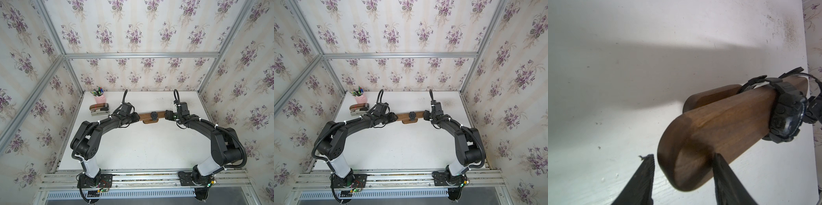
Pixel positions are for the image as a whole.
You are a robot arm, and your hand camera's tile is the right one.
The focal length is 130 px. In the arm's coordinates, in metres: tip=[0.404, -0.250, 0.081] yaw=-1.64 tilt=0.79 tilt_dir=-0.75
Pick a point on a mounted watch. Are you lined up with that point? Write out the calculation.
Mounted watch: at (787, 112)
Going straight down, the gripper lands at: (684, 160)
Offset right in the picture: about 0.109 m
Offset up in the picture: about 0.030 m
Picture right, in the arm's axes = (cos(yaw), sin(yaw)) = (cos(-1.64), sin(-1.64)) = (-0.069, -0.998)
Picture up, in the arm's axes = (-sin(yaw), cos(yaw)) = (0.998, -0.069)
Move = offset right * picture right + offset up * picture up = 0.109 * (-0.069, -0.998) + 0.030 * (0.998, -0.069) = (0.022, -0.111) m
Target = tip + move = (0.404, -0.250) + (0.022, -0.111) = (0.426, -0.361) m
Length of the move = sqrt(0.022^2 + (-0.111)^2) = 0.113 m
Lined up (within 0.02 m)? 0.113 >= 0.02, so no
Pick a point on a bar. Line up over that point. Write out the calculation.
Bar: at (722, 121)
Going straight down, the gripper lands at: (684, 160)
Offset right in the picture: about 0.024 m
Offset up in the picture: about 0.026 m
Picture right, in the arm's axes = (cos(yaw), sin(yaw)) = (cos(-1.64), sin(-1.64)) = (-0.069, -0.998)
Picture up, in the arm's axes = (-sin(yaw), cos(yaw)) = (0.998, -0.069)
Move = offset right * picture right + offset up * picture up = 0.024 * (-0.069, -0.998) + 0.026 * (0.998, -0.069) = (0.024, -0.026) m
Target = tip + move = (0.404, -0.250) + (0.024, -0.026) = (0.428, -0.276) m
Length of the move = sqrt(0.024^2 + (-0.026)^2) = 0.035 m
Lined up already (within 0.02 m)? 0.035 >= 0.02, so no
